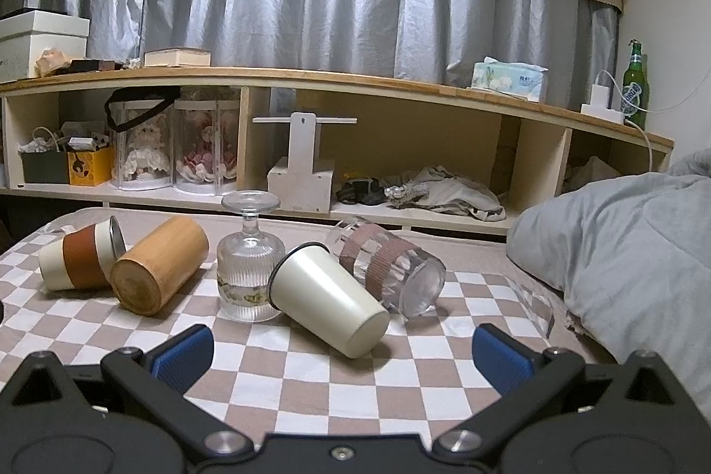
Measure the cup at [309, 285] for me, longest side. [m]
0.119

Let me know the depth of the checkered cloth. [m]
0.323

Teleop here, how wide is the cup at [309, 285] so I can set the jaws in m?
0.066

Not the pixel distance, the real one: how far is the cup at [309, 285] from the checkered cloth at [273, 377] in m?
0.091

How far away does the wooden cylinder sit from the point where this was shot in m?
0.357

